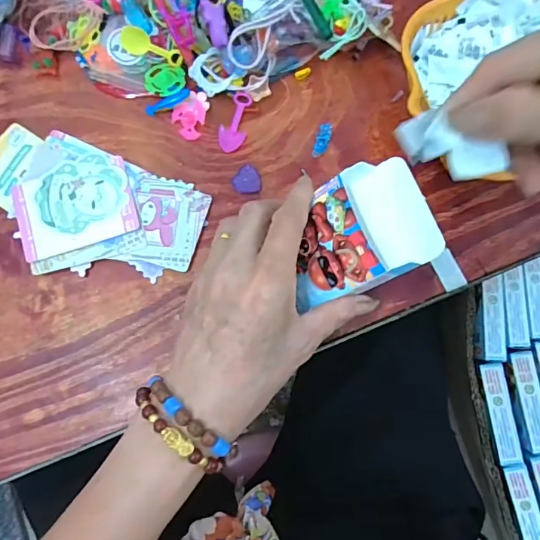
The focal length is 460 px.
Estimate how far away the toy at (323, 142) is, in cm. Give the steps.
Endpoints: (327, 122), (317, 157)
True span ≈ 2.9 cm
Span in pixels = √((327 − 317)² + (157 − 122)²) = 36 px
Depth = focal length × true span / span in pixels = 460 × 2.9 / 36 = 37.1 cm
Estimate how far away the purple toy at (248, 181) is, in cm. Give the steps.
Endpoints: (246, 164), (246, 194)
True span ≈ 2.3 cm
Span in pixels = 194 − 164 = 30 px
Depth = focal length × true span / span in pixels = 460 × 2.3 / 30 = 35.3 cm
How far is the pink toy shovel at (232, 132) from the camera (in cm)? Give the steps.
Endpoints: (239, 91), (228, 153)
True span ≈ 5.0 cm
Span in pixels = √((239 − 228)² + (153 − 91)²) = 63 px
Depth = focal length × true span / span in pixels = 460 × 5.0 / 63 = 36.5 cm
